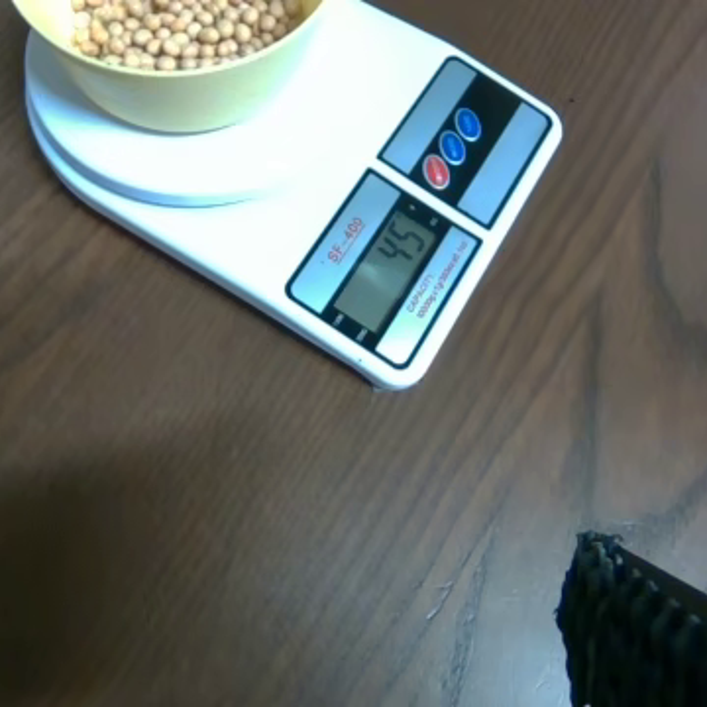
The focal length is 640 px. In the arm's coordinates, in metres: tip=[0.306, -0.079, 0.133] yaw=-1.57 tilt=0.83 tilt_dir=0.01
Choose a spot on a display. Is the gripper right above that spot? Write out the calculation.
Display: at (405, 242)
Where the gripper would land: (269, 594)
Offset right in the picture ≈ 0.052 m
Offset up in the picture ≈ 0.131 m
Picture right, in the arm's axes = (cos(yaw), sin(yaw)) = (cos(-1.57), sin(-1.57)) = (0.001, -1.000)
Picture up, in the arm's axes = (-sin(yaw), cos(yaw)) = (1.000, 0.001)
Move = offset right × picture right + offset up × picture up = 0.052 × (0.001, -1.000) + 0.131 × (1.000, 0.001) = (0.131, -0.052) m
New position = tip + move = (0.306, -0.079) + (0.131, -0.052) = (0.437, -0.131) m
Length of the move = √(0.131² + (-0.052)²) = 0.141 m
Lined up (within 0.02 m)? 0.141 ≥ 0.02, so no
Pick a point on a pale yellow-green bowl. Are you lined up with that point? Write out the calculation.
Pale yellow-green bowl: at (199, 99)
Where the gripper would land: (269, 594)
Offset right in the picture ≈ -0.025 m
Offset up in the picture ≈ 0.155 m
Picture right, in the arm's axes = (cos(yaw), sin(yaw)) = (cos(-1.57), sin(-1.57)) = (0.001, -1.000)
Picture up, in the arm's axes = (-sin(yaw), cos(yaw)) = (1.000, 0.001)
Move = offset right × picture right + offset up × picture up = -0.025 × (0.001, -1.000) + 0.155 × (1.000, 0.001) = (0.155, 0.025) m
New position = tip + move = (0.306, -0.079) + (0.155, 0.025) = (0.461, -0.054) m
Length of the move = √(0.155² + 0.025²) = 0.157 m
Lined up (within 0.02 m)? 0.157 ≥ 0.02, so no
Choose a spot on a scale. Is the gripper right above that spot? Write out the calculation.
Scale: at (338, 205)
Where the gripper would land: (269, 594)
Offset right in the picture ≈ 0.026 m
Offset up in the picture ≈ 0.145 m
Picture right, in the arm's axes = (cos(yaw), sin(yaw)) = (cos(-1.57), sin(-1.57)) = (0.001, -1.000)
Picture up, in the arm's axes = (-sin(yaw), cos(yaw)) = (1.000, 0.001)
Move = offset right × picture right + offset up × picture up = 0.026 × (0.001, -1.000) + 0.145 × (1.000, 0.001) = (0.145, -0.026) m
New position = tip + move = (0.306, -0.079) + (0.145, -0.026) = (0.451, -0.105) m
Length of the move = √(0.145² + (-0.026)²) = 0.147 m
Lined up (within 0.02 m)? 0.147 ≥ 0.02, so no
